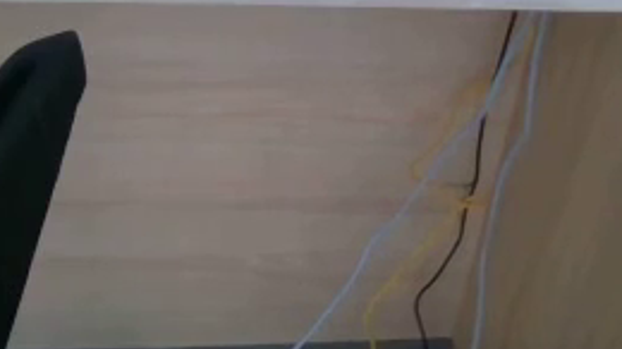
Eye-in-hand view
<question>Tell me how much more distant the point at (438, 321) is than the point at (539, 235). In centimeters, please. Use a full sentence.</question>
<answer>Measured from the camera, the point at (438, 321) sits behind the point at (539, 235) by 32.4 centimetres.</answer>
<question>For this image, determine the depth of the point at (223, 213). In centimeters, please. Use a full sentence.</question>
<answer>The z-distance from the camera to the point at (223, 213) is 106.6 centimetres.</answer>
<question>please estimate depth for the point at (96, 46)
In centimeters, please. Use a full sentence.</question>
<answer>From the viewpoint of this photo, the point at (96, 46) is 86.2 centimetres away.</answer>
<question>Please give distance of the point at (249, 309) from the point at (539, 235). In centimeters, please. Use a full sentence.</question>
<answer>The distance of the point at (249, 309) from the point at (539, 235) is about 50.6 centimetres.</answer>
